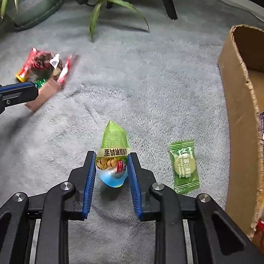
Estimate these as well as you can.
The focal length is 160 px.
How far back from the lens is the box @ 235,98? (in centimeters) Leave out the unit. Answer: 11.8
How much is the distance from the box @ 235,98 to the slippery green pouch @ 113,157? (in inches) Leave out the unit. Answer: 4.7
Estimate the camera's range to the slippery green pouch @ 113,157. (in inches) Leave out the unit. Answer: 4.4
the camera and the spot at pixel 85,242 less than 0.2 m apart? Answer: Yes
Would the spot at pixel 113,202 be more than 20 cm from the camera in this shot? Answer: No
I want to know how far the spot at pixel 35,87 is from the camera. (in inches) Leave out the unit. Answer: 5.7
